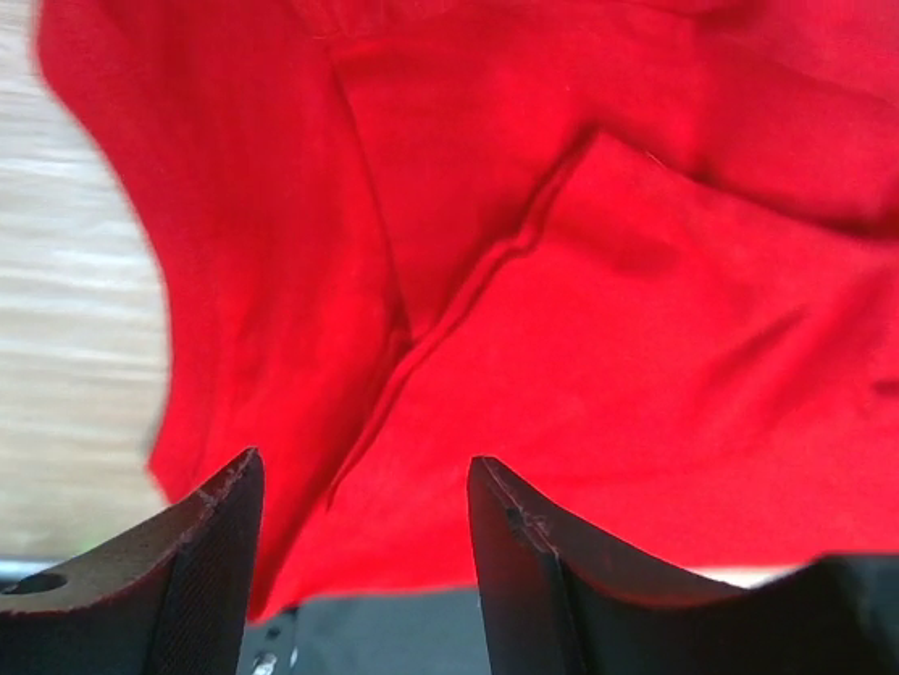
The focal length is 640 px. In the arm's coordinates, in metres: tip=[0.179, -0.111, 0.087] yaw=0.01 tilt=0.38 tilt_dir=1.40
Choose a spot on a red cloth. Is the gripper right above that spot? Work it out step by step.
Red cloth: pixel (578, 241)
Spot straight below the gripper: (355, 333)
Gap right in the picture ≈ 0.072 m
Gap up in the picture ≈ 0.032 m
Picture right, in the arm's axes = (cos(yaw), sin(yaw)) = (cos(0.01), sin(0.01)) = (1.000, 0.010)
Picture up, in the arm's axes = (-sin(yaw), cos(yaw)) = (-0.010, 1.000)
Move = gap right × picture right + gap up × picture up = 0.072 × (1.000, 0.010) + 0.032 × (-0.010, 1.000) = (0.072, 0.033) m
Goal = tip + move = (0.179, -0.111) + (0.072, 0.033) = (0.251, -0.078) m
Distance to move = √(0.072² + 0.033²) = 0.079 m
Lined up (within 0.02 m)? 0.079 ≥ 0.02, so no
